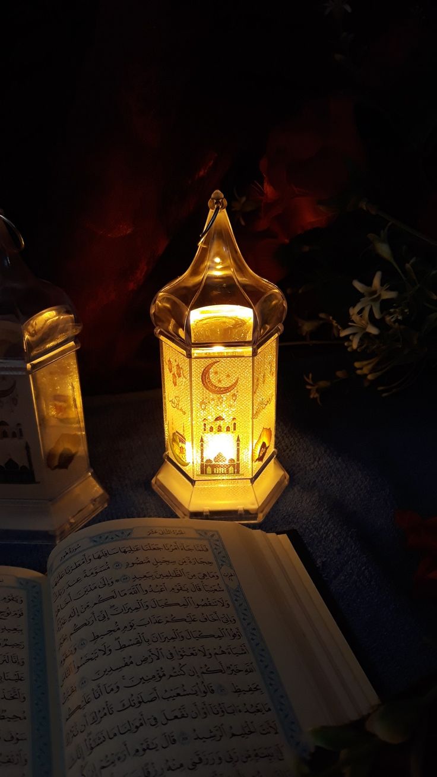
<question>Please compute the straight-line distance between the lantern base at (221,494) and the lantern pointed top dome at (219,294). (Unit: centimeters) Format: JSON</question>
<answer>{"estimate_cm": 9.8}</answer>
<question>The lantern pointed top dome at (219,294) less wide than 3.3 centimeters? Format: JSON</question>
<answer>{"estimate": false}</answer>
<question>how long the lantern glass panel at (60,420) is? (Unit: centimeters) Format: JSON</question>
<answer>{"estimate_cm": 5.8}</answer>
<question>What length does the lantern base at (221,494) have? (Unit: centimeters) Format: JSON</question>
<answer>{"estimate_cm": 6.0}</answer>
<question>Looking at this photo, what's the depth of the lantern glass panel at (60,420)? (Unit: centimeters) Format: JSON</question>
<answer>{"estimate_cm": 47.2}</answer>
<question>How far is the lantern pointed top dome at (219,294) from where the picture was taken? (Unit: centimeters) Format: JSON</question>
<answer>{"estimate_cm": 45.6}</answer>
